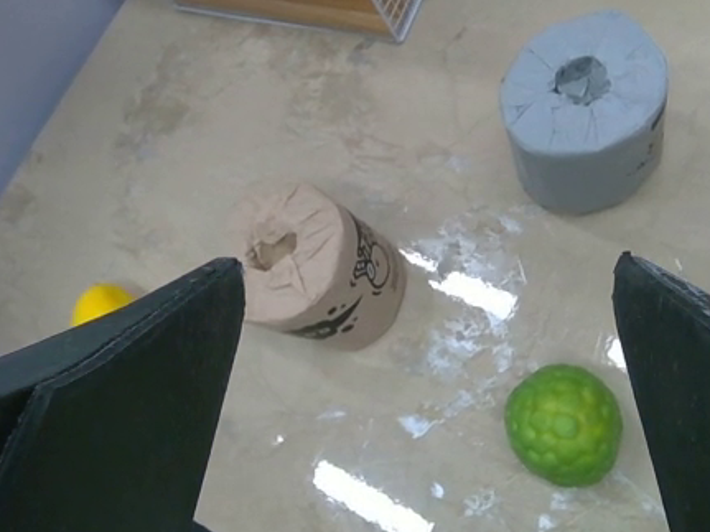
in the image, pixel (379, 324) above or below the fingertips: Below.
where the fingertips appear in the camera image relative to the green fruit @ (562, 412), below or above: Above.
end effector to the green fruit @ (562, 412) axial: 6.5 centimeters.
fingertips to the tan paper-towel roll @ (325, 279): 28.4 centimeters.
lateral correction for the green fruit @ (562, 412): Right 8.0 centimeters.
